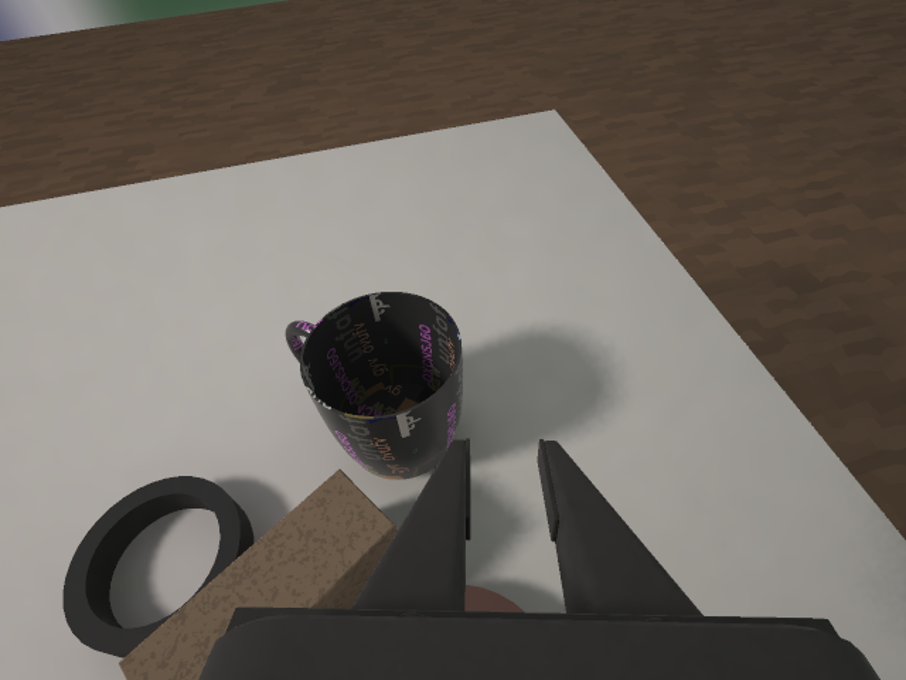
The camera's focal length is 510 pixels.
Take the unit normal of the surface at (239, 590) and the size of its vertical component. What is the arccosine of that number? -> 0 deg.
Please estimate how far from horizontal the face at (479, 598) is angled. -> 0 deg.
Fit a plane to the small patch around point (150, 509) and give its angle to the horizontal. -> 89 deg.
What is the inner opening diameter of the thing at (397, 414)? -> 9.2 cm.
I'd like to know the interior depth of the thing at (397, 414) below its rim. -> 9.0 cm.
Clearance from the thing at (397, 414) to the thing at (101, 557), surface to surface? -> 7.3 cm.
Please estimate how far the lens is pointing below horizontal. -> 50 deg.
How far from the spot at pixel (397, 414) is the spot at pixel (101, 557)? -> 21.0 cm.
